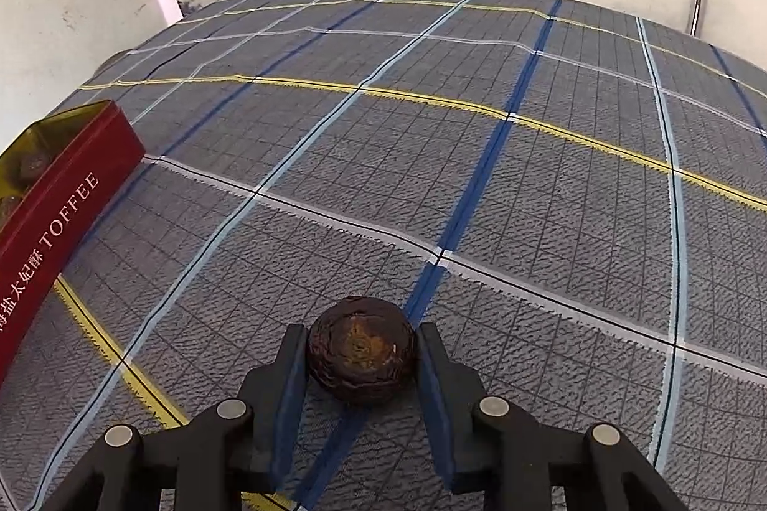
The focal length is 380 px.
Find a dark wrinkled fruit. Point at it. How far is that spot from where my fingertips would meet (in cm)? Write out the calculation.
Where the fingertips would meet: at (362, 343), depth: about 12.9 cm
Dark wrinkled fruit: at (361, 344), depth: about 11.0 cm
Ahead = object depth - fingertip depth = 11.0 - 12.9 = -1.9 cm
Right of the fingertips: about -0.1 cm
Down from the fingertips: about -0.5 cm
Straight-line distance = sqrt(ahead^2 + right^2 + down^2) = sqrt((-1.9)^2 + (-0.1)^2 + (-0.5)^2) = 2.0 cm
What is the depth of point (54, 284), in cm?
18.3
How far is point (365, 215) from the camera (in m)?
0.172
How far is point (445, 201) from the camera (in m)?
0.170
